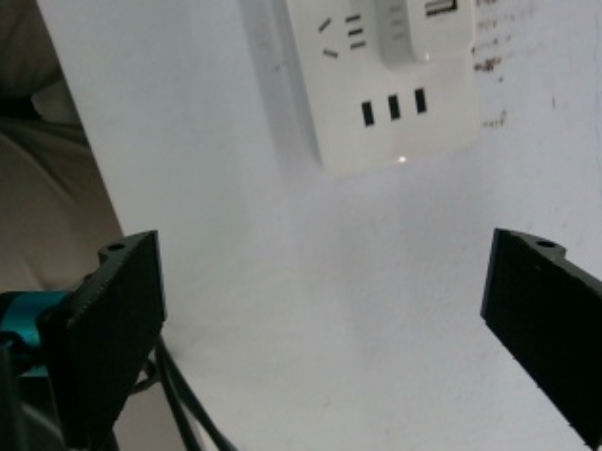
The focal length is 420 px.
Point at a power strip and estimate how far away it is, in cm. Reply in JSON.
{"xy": [381, 48], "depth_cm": 20.7}
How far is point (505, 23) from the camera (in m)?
0.23
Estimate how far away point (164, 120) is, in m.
0.25
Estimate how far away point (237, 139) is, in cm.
24.9
